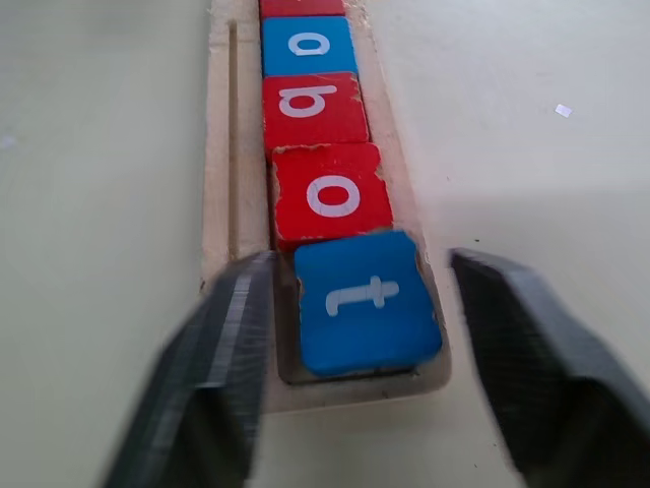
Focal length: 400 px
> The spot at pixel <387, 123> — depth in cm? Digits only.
12.8
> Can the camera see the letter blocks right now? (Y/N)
Y
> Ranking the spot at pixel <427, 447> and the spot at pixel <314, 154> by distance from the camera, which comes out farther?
spot at pixel <314, 154>
